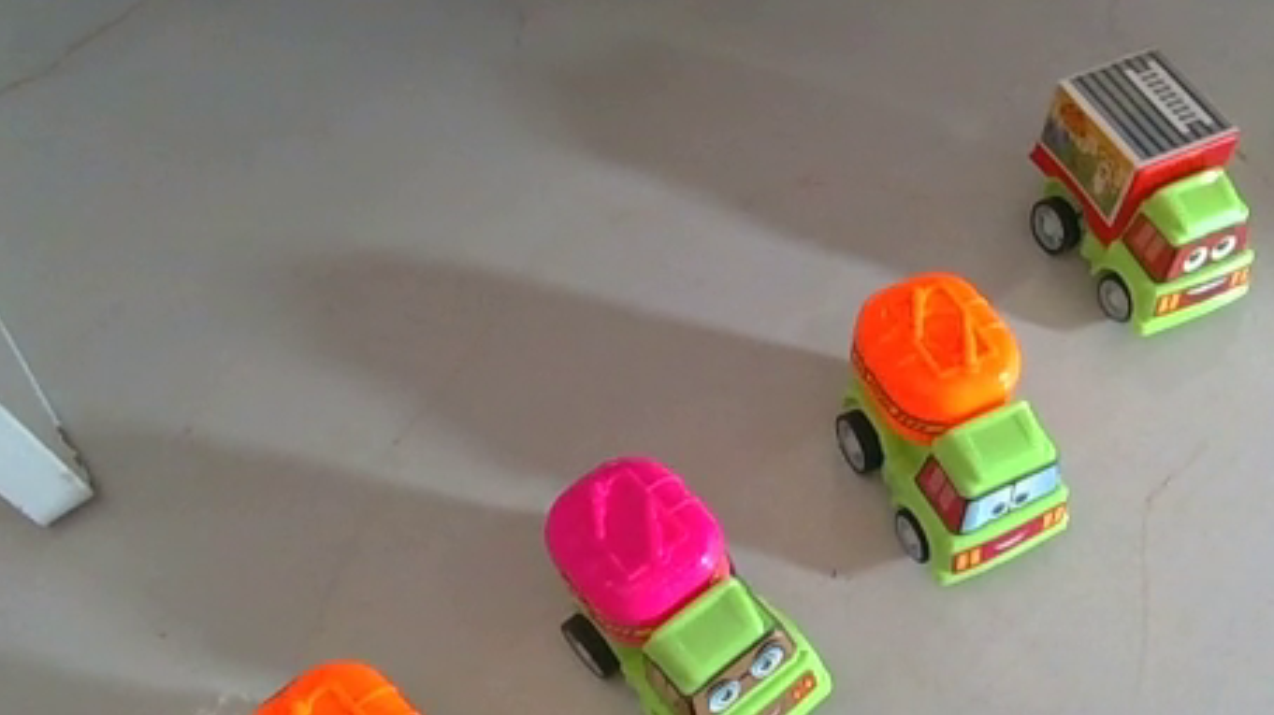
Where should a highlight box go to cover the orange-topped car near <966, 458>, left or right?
Right.
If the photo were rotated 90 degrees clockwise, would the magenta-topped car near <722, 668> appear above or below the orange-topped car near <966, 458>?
Above.
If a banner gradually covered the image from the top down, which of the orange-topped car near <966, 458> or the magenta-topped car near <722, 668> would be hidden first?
The orange-topped car.
